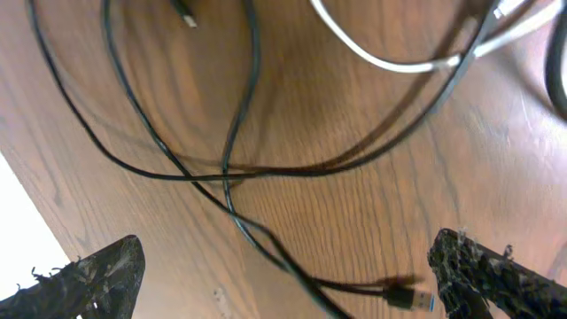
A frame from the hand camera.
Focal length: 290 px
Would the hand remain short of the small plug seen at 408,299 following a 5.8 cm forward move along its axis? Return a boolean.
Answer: True
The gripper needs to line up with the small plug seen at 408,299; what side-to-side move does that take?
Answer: From here, 9.4 cm to the right.
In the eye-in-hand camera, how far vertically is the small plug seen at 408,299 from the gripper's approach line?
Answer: Looks like 11.2 cm down.
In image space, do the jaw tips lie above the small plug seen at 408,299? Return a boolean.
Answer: True.
